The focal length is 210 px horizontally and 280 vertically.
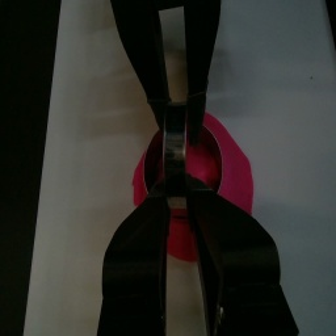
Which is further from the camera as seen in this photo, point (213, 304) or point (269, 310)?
point (213, 304)

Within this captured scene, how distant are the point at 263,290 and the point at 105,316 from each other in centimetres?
5.3

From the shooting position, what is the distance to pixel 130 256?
7.2 centimetres

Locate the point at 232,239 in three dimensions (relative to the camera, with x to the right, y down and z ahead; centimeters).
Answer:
(2.5, 2.0, 7.6)

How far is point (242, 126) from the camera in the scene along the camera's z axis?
17.9 cm

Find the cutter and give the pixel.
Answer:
(168,153)

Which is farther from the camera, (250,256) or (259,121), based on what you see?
(259,121)

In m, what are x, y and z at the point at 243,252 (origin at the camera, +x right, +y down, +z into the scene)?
(0.027, 0.022, 0.071)

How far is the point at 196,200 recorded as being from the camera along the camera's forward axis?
0.111 m

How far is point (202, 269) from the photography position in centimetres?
10.9

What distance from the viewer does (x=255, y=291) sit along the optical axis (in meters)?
0.069

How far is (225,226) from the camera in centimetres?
8.4

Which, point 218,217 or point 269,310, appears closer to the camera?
point 269,310

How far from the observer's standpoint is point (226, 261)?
71 mm

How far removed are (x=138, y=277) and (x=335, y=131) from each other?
185mm

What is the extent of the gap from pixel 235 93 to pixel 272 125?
3.8cm

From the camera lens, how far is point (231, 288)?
0.231ft

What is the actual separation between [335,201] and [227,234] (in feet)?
0.446
